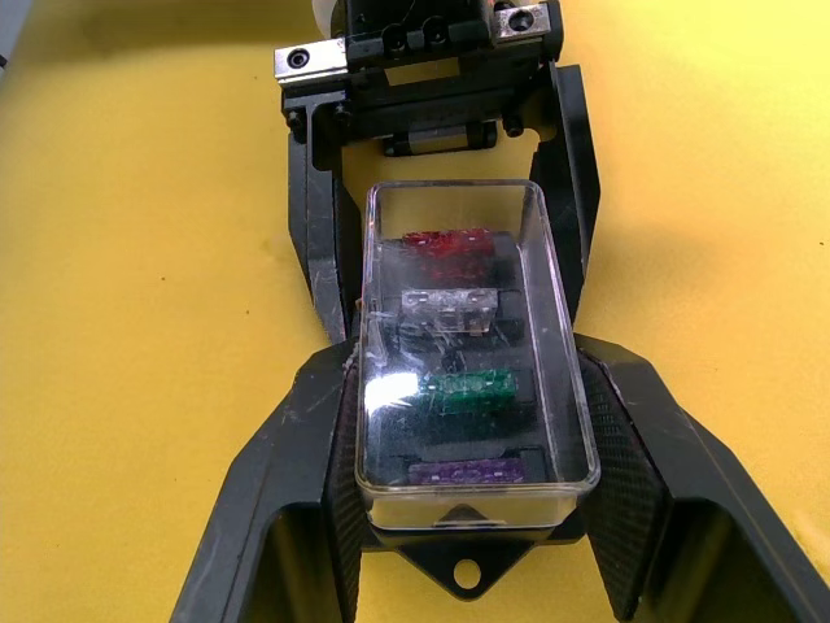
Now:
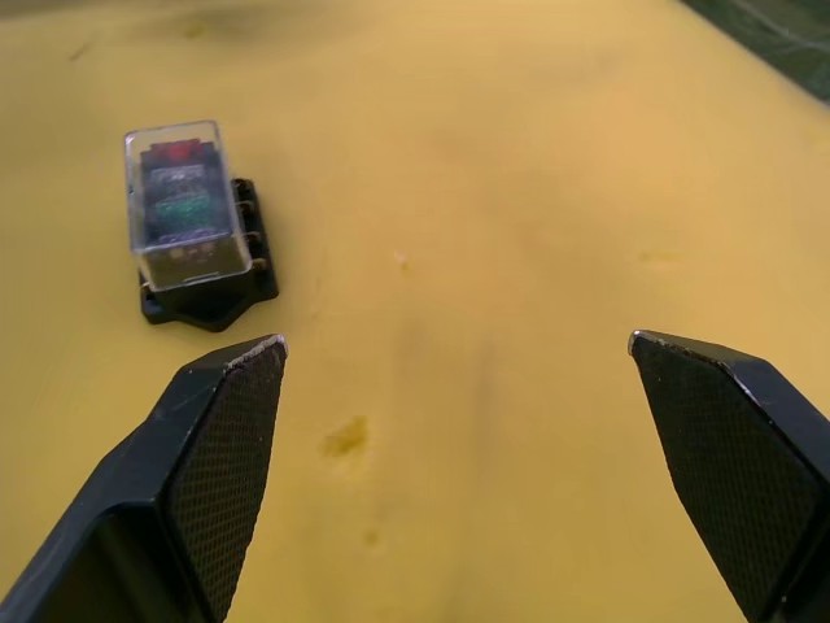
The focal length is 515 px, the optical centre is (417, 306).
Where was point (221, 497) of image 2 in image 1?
on the gripper
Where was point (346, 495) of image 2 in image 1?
out of view
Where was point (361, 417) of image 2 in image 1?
out of view
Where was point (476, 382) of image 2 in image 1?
out of view
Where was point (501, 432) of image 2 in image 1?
out of view
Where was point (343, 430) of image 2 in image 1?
out of view
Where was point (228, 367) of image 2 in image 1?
on the gripper
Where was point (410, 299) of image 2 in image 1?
out of view
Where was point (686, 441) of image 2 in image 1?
on the gripper
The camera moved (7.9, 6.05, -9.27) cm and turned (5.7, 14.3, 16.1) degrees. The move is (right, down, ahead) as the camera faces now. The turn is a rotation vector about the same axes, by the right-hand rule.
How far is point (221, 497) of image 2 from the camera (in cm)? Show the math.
In image 1: it moves with the camera, so can't triangulate
Estimated depth: about 6.8 cm
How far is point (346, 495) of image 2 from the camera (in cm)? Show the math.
In image 1: out of view, so can't triangulate
Estimated depth: about 15.9 cm
